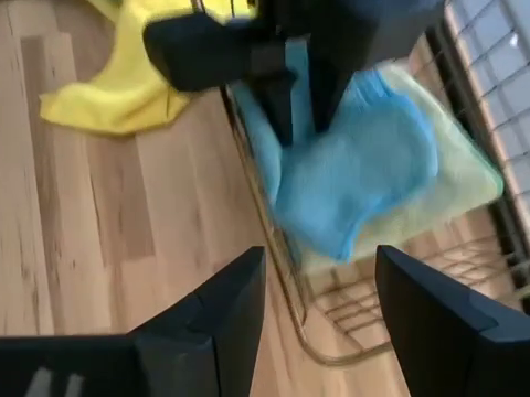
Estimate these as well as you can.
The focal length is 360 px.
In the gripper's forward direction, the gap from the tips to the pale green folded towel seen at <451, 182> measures 7 in.
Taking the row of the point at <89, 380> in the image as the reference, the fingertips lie above it.
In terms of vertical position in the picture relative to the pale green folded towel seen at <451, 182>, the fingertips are further down.
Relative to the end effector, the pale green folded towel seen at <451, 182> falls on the right.
